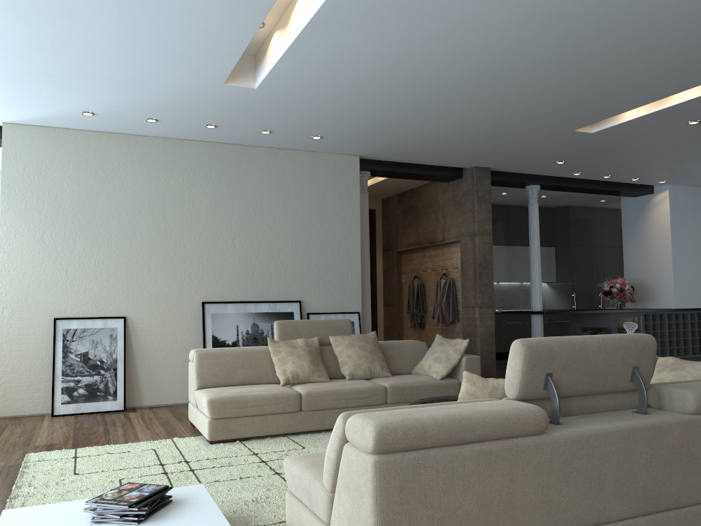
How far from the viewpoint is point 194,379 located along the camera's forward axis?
5245 mm

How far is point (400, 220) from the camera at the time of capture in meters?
10.5

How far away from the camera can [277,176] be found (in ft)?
24.2

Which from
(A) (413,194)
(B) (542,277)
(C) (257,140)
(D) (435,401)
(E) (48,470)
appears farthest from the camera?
(B) (542,277)

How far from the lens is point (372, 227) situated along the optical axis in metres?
11.1

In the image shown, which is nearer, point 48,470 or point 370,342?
point 48,470

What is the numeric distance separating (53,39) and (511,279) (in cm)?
951

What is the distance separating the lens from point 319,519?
2514mm

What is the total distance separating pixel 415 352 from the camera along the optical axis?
20.2 ft

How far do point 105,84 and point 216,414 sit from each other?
294 cm

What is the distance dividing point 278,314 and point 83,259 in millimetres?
2215

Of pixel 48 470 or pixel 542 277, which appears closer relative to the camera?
pixel 48 470

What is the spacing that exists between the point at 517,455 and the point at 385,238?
29.2 ft

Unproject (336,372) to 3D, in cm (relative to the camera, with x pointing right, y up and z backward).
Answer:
(-13, -103, -571)

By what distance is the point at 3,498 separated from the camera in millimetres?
3519

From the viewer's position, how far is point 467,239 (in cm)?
867

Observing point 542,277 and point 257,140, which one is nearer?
point 257,140

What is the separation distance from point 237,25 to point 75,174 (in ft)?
10.7

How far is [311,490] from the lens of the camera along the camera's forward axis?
8.33ft

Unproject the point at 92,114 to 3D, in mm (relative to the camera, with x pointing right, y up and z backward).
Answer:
(-2551, 1463, -5993)

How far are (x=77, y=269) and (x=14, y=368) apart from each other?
3.78ft

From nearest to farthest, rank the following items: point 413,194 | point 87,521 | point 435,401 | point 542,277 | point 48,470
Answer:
point 87,521, point 48,470, point 435,401, point 413,194, point 542,277

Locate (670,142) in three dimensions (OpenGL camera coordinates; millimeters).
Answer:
(3897, 1463, -7393)
